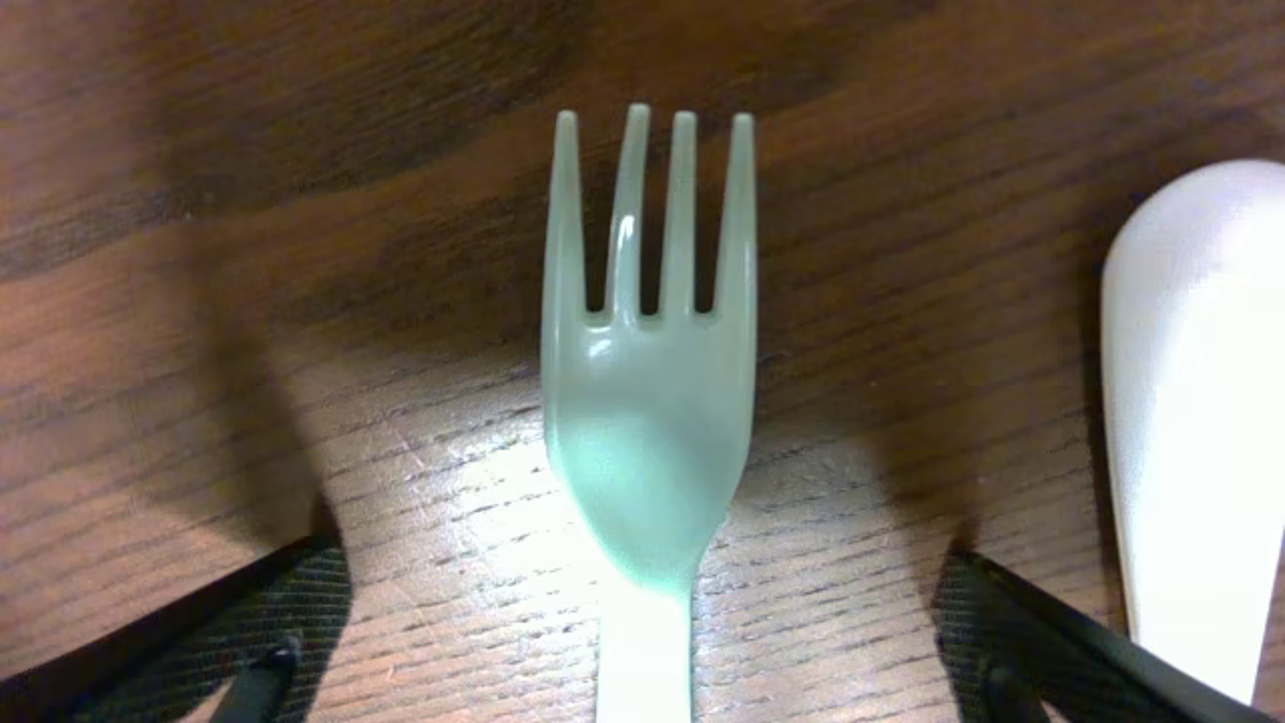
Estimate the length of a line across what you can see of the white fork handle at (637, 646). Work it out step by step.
Actual size ≈ 1.4 cm
Endpoints: (599, 646), (689, 646)
Size in the image = 689 − 599 = 90 px
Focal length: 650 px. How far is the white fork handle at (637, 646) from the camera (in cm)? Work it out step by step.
Distance from the camera = focal length × actual size / size in the image = 650 × 1.4 / 90 = 10.1 cm
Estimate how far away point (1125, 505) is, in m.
0.085
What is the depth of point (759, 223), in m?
0.076
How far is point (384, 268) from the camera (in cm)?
7.9
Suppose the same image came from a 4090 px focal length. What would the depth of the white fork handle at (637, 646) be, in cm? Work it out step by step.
Distance from the camera = focal length × actual size / size in the image = 4090 × 1.4 / 90 = 63.6 cm
